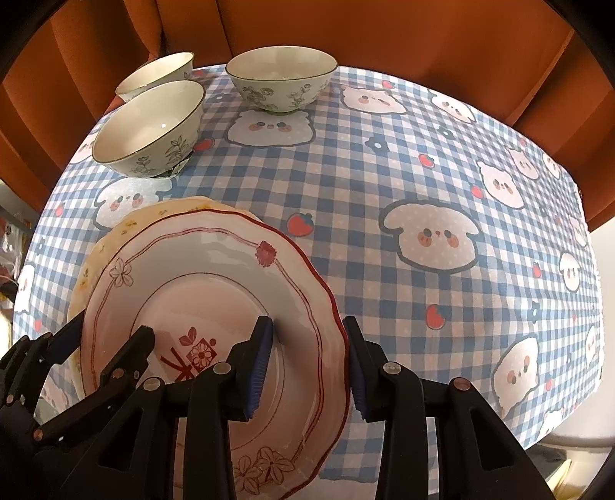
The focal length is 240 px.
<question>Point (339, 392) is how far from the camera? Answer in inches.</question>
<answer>About 3.6 in</answer>
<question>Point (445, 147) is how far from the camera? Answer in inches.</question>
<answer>About 10.1 in</answer>
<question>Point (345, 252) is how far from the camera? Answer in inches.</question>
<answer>About 7.6 in</answer>
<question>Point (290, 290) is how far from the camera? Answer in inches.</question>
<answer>About 4.5 in</answer>
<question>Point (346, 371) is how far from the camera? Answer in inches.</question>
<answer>About 3.7 in</answer>
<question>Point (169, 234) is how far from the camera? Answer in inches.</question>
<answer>About 5.2 in</answer>
